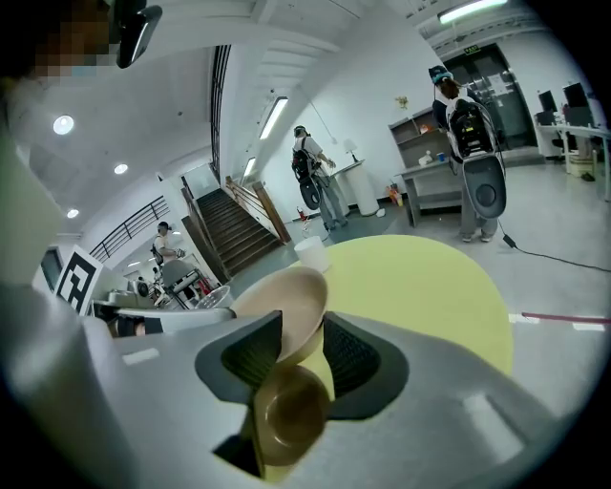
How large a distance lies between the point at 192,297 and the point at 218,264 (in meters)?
0.830

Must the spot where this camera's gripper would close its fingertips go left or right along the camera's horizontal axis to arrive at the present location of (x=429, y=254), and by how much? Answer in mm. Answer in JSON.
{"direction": "right", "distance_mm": 284}

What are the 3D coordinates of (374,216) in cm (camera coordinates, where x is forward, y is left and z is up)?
(178.5, -95.5, 33.1)

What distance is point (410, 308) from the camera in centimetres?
18.2

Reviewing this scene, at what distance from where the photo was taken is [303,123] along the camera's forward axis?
233.1cm

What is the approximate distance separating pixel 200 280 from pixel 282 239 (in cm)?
159.3

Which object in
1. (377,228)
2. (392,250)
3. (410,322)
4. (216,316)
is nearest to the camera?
(216,316)

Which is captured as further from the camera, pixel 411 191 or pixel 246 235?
pixel 246 235

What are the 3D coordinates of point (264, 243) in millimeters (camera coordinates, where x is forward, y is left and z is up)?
(2846, 759, -36)

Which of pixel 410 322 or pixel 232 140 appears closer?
pixel 410 322

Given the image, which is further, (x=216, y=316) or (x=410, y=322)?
(x=410, y=322)

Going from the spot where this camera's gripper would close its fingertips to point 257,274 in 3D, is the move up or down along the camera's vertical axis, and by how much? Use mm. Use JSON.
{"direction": "down", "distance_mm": 420}

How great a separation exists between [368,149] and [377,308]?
2261 millimetres

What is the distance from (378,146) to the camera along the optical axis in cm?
163.2

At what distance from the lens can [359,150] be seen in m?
1.881

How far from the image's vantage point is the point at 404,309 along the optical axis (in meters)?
0.185

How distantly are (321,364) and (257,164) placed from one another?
5538 mm

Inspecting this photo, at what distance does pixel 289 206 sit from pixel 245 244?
217.4 centimetres

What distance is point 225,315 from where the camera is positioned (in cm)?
10.5

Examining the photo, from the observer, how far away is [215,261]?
2168 millimetres

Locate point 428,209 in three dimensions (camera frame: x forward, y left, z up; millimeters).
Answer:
(1584, -1712, 432)

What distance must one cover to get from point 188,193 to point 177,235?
290.3 cm

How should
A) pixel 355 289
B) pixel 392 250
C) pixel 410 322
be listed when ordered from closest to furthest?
1. pixel 410 322
2. pixel 355 289
3. pixel 392 250

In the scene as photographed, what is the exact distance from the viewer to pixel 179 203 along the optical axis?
7.192ft

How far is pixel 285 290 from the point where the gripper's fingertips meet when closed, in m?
0.046

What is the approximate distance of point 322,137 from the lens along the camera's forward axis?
2.228 meters

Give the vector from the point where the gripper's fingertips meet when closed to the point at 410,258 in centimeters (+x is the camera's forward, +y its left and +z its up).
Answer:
(17.3, -24.8, 1.5)
